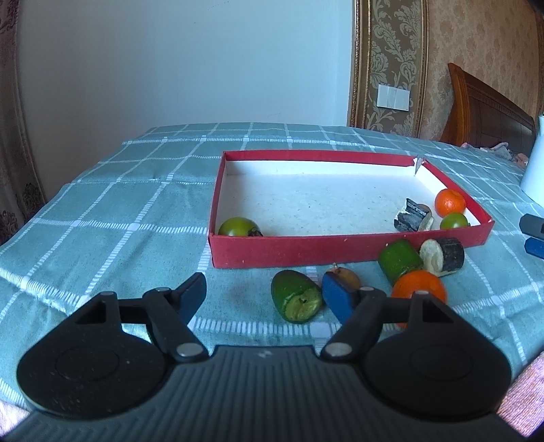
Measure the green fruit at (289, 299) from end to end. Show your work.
True size ~ 2.9 cm
Edge pixels: (278, 312), (310, 278)
Apparent size = sqrt((310 - 278)**2 + (312 - 278)**2) = 47 px
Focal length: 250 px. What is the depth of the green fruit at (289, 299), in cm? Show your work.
Depth = focal length * true size / apparent size = 250 * 2.9 / 47 = 15.4 cm
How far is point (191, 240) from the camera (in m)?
0.229
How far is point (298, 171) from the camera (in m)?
0.347
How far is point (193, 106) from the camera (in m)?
0.764
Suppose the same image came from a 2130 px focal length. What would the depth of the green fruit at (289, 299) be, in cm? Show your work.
Depth = focal length * true size / apparent size = 2130 * 2.9 / 47 = 131.4 cm
